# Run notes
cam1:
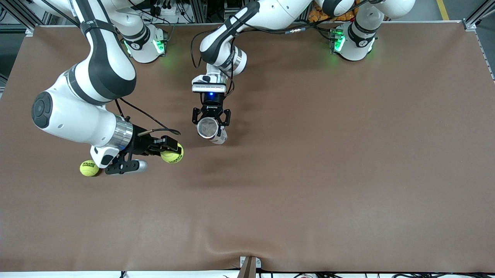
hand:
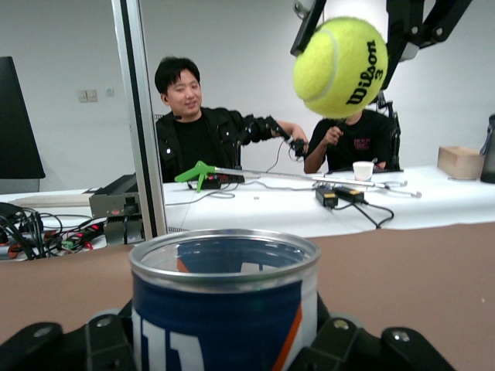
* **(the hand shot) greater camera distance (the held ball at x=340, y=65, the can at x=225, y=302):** the held ball
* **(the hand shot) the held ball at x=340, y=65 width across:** 8.4 centimetres
